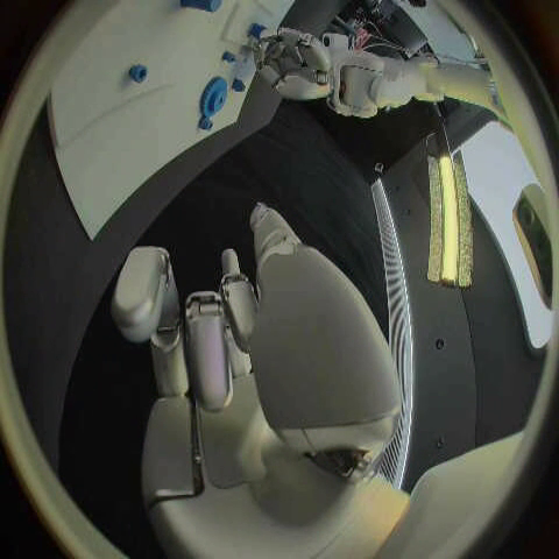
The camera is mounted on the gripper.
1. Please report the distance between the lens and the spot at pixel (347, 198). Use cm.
About 160.5 cm
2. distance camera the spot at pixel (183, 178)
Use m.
About 0.286 m
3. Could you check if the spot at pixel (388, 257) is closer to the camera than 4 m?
Yes
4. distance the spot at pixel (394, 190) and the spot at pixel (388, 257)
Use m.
About 1.137 m
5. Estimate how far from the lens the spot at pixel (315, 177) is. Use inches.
About 53.2 in
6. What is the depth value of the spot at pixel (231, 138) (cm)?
About 38.9 cm
